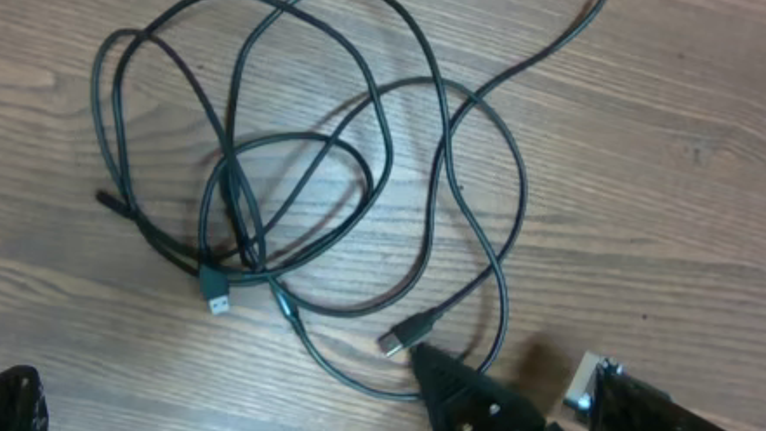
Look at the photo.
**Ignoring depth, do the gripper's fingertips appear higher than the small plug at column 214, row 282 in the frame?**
No.

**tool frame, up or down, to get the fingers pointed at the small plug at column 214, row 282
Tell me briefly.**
Move the gripper down.

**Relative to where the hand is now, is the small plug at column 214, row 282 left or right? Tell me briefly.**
Left!

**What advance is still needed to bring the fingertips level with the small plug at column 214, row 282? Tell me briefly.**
I'd say 9.0 in.

